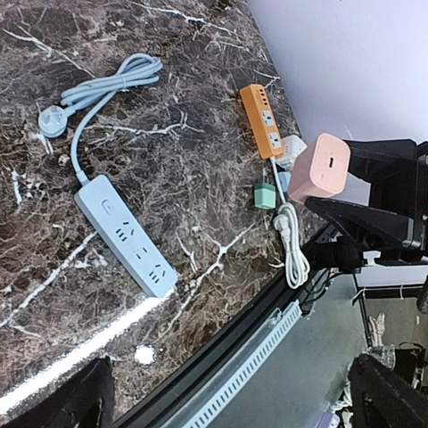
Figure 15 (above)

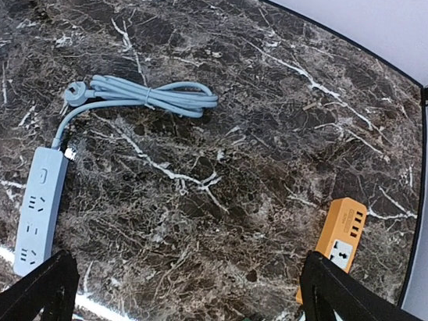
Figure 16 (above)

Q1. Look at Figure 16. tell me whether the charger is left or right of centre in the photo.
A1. left

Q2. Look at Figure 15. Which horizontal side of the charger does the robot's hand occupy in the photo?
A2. left

